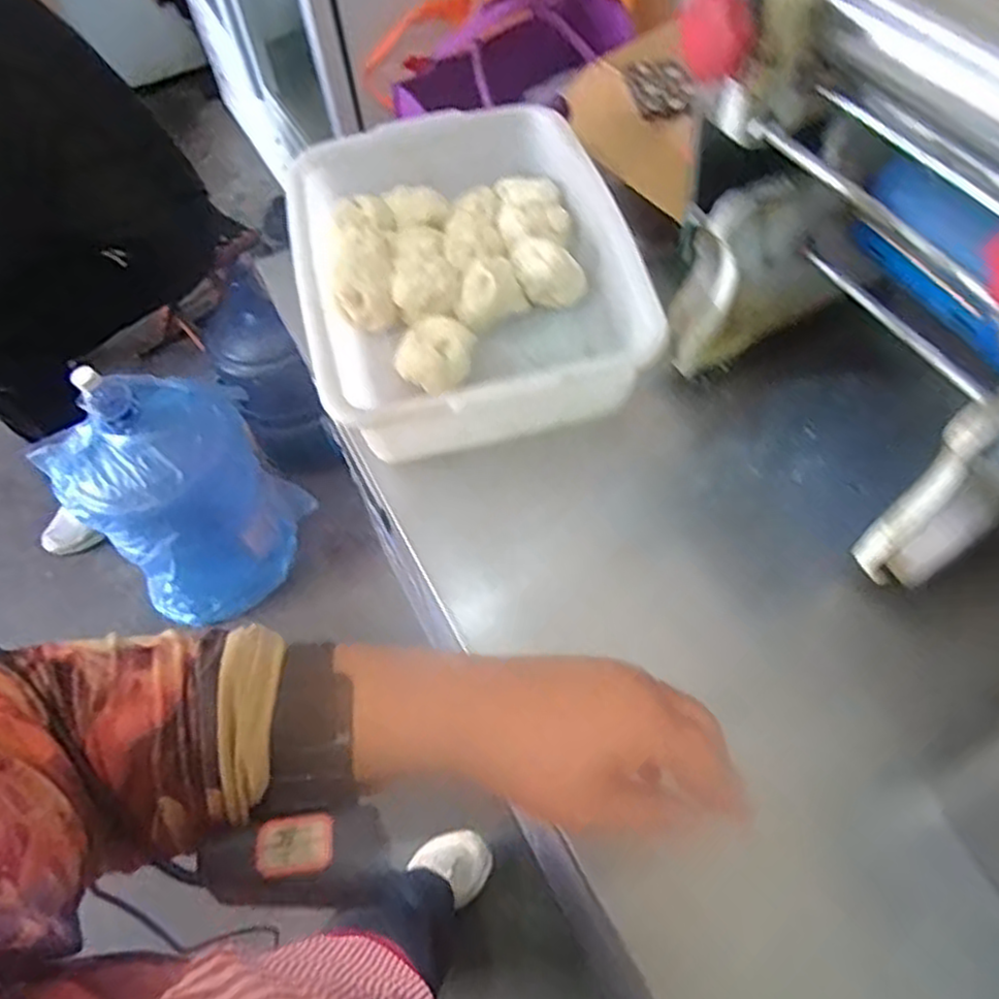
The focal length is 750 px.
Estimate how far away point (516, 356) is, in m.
0.641
